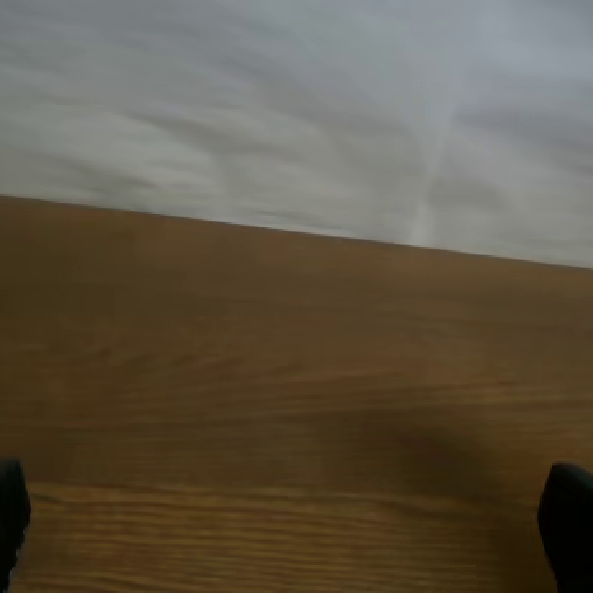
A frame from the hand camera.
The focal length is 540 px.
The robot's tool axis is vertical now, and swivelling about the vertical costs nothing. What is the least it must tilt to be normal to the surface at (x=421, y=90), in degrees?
90
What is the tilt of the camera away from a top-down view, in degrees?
61
